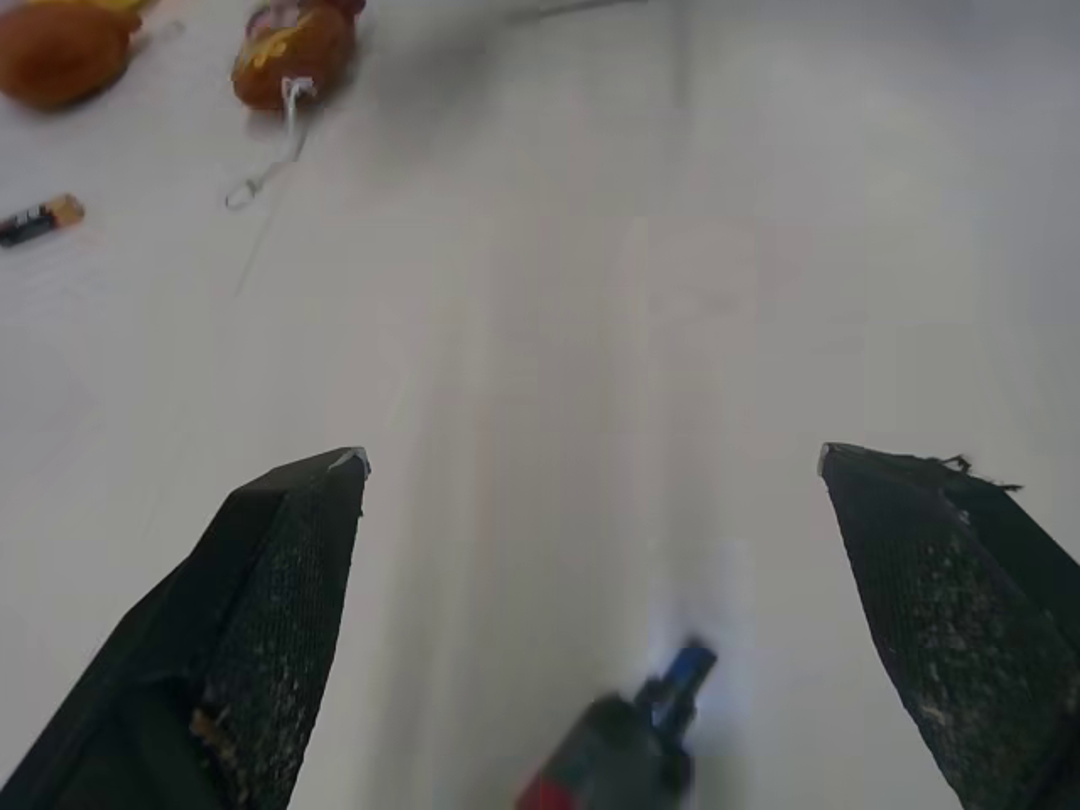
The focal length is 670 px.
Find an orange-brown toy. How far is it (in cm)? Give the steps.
Location: (297, 37)
Opposite edges: (238, 55), (351, 55)
Size in the image = 351 - 238 = 113 px
Actual size ≈ 6.1 cm
Depth = focal length · actual size / size in the image = 670 · 6.1 / 113 = 36.2 cm
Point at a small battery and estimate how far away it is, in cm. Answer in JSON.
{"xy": [61, 211], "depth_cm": 37.2}
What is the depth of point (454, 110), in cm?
35.1
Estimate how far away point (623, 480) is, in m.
0.229
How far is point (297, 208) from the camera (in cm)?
33.7
